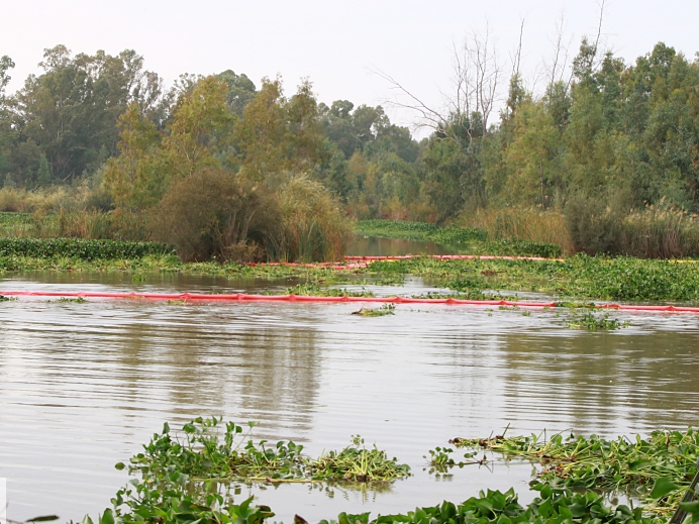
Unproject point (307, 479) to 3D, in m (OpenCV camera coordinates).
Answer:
(-0.25, 1.31, 6.00)

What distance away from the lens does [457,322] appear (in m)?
14.3

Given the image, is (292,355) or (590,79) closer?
(292,355)

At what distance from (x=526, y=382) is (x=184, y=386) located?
3.17 meters

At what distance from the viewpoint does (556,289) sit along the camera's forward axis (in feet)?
64.1

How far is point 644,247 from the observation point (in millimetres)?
30205

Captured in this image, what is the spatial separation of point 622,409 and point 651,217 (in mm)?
24356

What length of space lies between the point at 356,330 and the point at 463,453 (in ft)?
21.9

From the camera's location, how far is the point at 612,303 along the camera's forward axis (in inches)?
667

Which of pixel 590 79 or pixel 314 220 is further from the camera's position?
pixel 590 79

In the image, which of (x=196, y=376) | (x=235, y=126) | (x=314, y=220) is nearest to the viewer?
(x=196, y=376)

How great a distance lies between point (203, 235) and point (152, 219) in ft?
11.6

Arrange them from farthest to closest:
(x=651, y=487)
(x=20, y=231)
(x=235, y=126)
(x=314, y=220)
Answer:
1. (x=235, y=126)
2. (x=20, y=231)
3. (x=314, y=220)
4. (x=651, y=487)

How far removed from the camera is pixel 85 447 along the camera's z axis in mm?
6541

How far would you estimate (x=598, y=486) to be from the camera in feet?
19.2

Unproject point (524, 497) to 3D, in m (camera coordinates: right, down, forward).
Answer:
(1.01, 1.35, 5.66)

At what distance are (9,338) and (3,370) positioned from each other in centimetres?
232

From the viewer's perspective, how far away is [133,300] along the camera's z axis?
1681 cm

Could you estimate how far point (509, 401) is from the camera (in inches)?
330

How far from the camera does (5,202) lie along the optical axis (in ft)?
189

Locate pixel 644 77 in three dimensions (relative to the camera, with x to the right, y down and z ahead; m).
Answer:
(14.45, -9.04, 47.81)

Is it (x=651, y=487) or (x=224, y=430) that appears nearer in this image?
(x=651, y=487)

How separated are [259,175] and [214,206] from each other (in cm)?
1475
